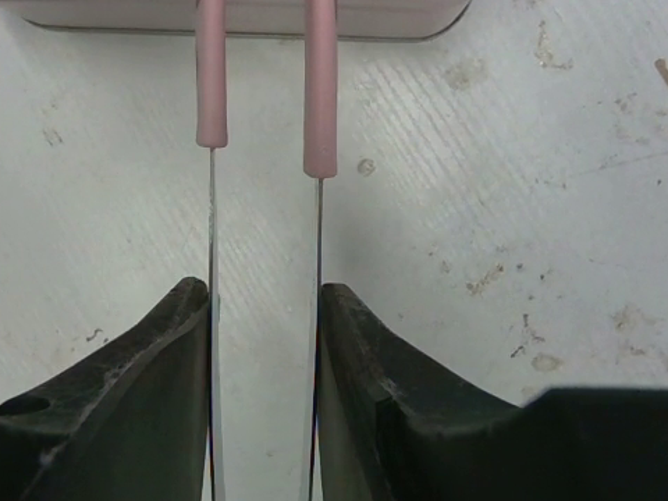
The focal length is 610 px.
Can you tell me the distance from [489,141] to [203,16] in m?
0.14

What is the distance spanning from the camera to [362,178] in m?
0.23

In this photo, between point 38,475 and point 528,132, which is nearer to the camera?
point 38,475

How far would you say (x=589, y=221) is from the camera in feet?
0.75

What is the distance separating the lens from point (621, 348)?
0.23m

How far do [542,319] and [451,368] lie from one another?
0.125 feet

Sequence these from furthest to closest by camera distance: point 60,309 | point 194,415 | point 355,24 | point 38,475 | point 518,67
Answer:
point 60,309 > point 518,67 > point 355,24 > point 194,415 > point 38,475

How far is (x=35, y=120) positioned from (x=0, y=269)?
0.07 metres

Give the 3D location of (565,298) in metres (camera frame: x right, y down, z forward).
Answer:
(0.085, 0.017, 0.234)

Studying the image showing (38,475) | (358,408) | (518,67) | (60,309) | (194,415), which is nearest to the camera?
(38,475)

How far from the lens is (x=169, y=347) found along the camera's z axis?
0.312 feet

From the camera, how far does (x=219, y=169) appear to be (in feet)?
0.77

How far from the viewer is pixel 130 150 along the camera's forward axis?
0.766 ft

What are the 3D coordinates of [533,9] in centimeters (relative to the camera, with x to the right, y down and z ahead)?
(7.1, -8.7, 22.0)

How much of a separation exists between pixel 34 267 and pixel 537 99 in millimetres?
209

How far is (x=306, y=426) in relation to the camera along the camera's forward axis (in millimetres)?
245

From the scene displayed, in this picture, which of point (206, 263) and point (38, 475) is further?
point (206, 263)

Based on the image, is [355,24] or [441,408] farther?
[355,24]

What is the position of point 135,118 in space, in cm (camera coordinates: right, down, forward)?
(-7.9, -5.2, 23.2)

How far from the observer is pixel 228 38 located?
0.740ft

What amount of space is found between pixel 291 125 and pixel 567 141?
0.331ft

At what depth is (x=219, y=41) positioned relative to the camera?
0.12 m

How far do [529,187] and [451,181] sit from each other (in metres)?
0.03
